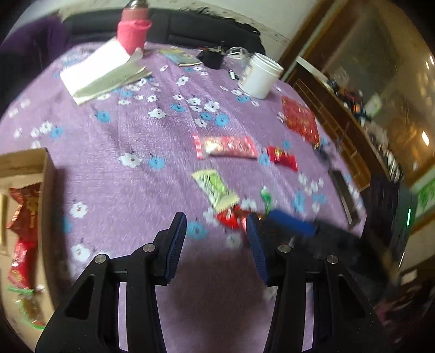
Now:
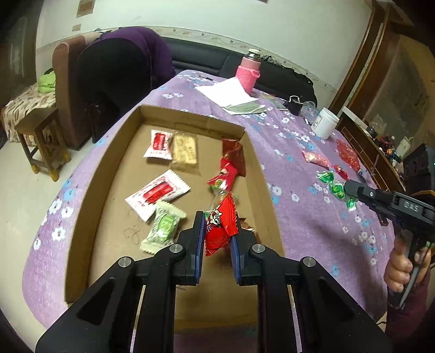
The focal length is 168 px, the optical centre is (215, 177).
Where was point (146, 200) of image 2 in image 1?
out of view
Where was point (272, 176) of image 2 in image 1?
[98, 229]
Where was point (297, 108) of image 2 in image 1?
[216, 58]
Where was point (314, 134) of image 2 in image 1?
[240, 92]
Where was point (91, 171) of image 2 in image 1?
out of view
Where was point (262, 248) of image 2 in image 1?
on the gripper
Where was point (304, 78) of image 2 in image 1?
[248, 28]
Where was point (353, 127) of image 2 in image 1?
[311, 79]
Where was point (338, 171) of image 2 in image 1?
[276, 158]
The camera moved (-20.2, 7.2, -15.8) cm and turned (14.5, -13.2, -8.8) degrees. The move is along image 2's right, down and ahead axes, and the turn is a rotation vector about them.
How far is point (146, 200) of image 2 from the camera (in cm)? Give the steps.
Same point in image 1: out of view, so can't triangulate
Depth by eye: about 17.2 cm
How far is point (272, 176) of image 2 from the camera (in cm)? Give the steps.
Same point in image 1: (98, 229)
Lens distortion: too large to triangulate
Depth by eye: about 29.9 cm
